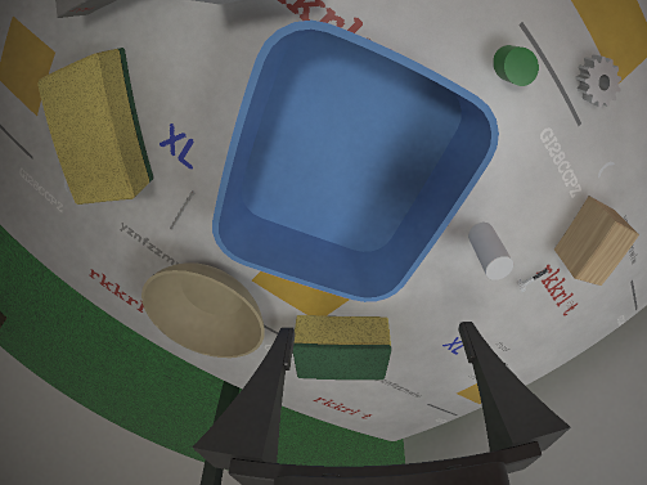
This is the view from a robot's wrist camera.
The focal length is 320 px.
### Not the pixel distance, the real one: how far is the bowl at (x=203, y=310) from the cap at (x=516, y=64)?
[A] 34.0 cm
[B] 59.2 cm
A

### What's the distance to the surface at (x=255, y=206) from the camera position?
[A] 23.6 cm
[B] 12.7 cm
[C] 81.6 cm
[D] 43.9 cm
A

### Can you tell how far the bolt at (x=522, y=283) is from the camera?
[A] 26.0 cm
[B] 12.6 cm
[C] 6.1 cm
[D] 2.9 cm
A

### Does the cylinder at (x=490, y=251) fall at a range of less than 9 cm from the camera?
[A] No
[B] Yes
A

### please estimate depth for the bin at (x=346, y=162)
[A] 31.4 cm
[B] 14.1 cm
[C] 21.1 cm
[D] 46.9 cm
C

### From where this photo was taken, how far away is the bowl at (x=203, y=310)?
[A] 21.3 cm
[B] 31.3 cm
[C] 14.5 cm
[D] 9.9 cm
B

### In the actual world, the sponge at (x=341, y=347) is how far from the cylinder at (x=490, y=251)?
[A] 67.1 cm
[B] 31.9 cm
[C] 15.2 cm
C

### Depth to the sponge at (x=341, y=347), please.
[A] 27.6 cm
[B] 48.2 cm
A

